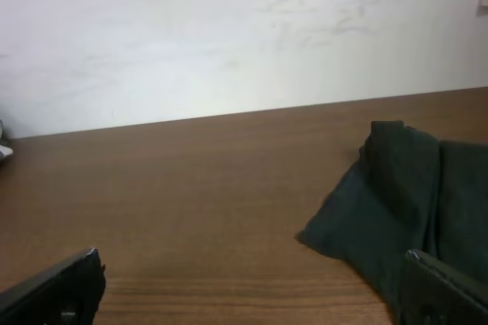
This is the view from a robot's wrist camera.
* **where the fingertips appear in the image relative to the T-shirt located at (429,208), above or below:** below
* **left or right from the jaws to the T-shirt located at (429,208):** right
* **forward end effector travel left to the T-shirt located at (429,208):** 188 mm
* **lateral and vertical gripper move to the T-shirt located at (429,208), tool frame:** right: 177 mm, down: 112 mm
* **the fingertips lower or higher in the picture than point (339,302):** higher
